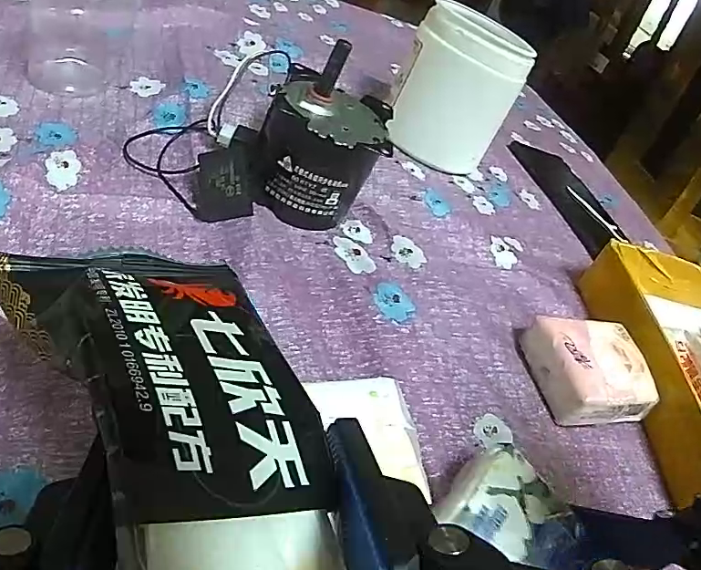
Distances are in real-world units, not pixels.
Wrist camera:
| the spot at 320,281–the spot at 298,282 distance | 1.1 cm. |
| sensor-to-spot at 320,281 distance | 24.9 cm. |
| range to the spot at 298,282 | 24.3 cm. |
